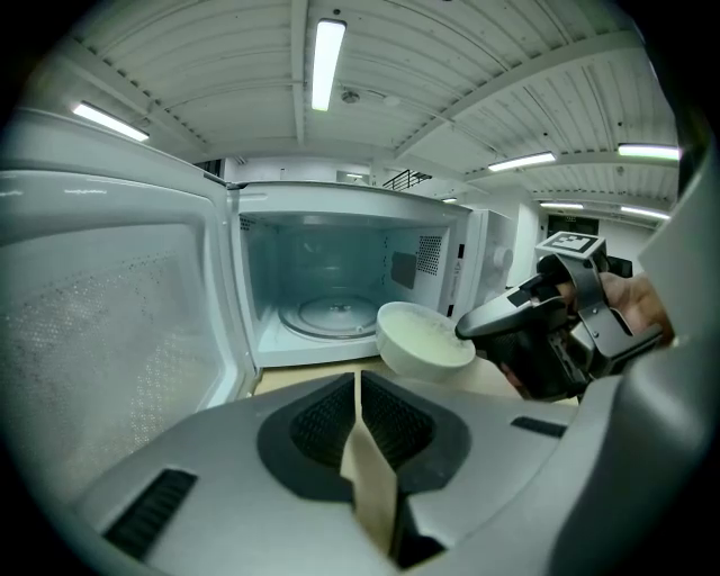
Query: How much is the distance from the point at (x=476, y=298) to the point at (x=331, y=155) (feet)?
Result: 12.6
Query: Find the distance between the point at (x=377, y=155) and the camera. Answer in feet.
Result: 9.8
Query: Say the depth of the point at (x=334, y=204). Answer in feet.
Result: 0.6
